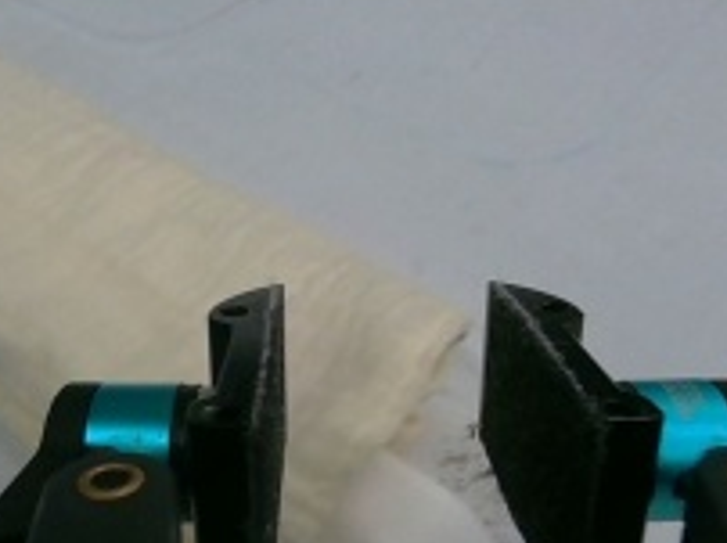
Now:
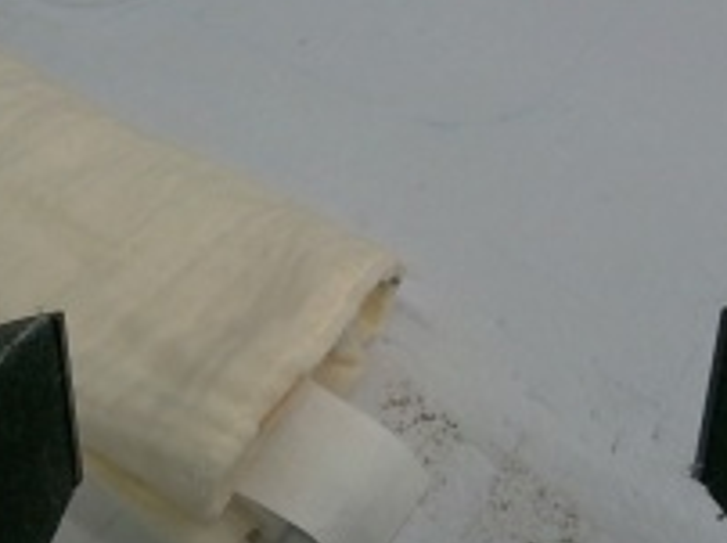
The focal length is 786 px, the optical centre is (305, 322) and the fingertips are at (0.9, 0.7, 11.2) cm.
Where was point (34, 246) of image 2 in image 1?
[108, 307]
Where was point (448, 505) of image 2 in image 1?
out of view
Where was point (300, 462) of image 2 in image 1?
[365, 532]
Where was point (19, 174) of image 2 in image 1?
[94, 228]
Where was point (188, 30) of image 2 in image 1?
[240, 65]
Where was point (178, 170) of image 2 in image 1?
[242, 223]
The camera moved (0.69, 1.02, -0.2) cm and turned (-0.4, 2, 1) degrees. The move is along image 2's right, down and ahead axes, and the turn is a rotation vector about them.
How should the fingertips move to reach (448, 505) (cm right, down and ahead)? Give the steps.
Match in image 1: out of view, so can't triangulate
Depth by eye: about 15.5 cm
Right of the camera = (x - centre x) * depth / focal length = (448 - 305) * 15.5 / 786 = 2.8 cm
Down from the camera = (y - centre y) * depth / focal length = (505 - 322) * 15.5 / 786 = 3.6 cm
Offset = (right, down, depth) - fingertips = (2.8, 3.6, 15.5) - (0.9, 0.7, 11.2) = (1.9, 2.9, 4.3) cm
Is that point where the fingertips would close? no
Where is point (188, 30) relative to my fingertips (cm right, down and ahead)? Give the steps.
Match in image 1: (240, 65)
Lens distortion: small
Corrected for the turn = (240, 65) rotated by (0.4, -2, -1) degrees = (208, 59)
Parallax in y = 59 - 30 = 29 px
Pixels from centre = 59 - 322 = -263 px
Depth = (focal length * move down - pixels from centre * move ahead) / parallax = (786 * 1.02 - (-263) * (-0.2)) / 29 = (801.72 - 52.6) / 29 = 749.12 / 29 = 25.8 cm
Right of the camera = (x - centre x) * depth / focal length = (188 - 305) * 25.8 / 786 = -3.8 cm
Down from the camera = (y - centre y) * depth / focal length = (30 - 322) * 25.8 / 786 = -9.6 cm
Offset = (right, down, depth) - fingertips = (-3.8, -9.6, 25.8) - (0.9, 0.7, 11.2) = (-4.7, -10.3, 14.6) cm
Is that point where the fingertips would close? no
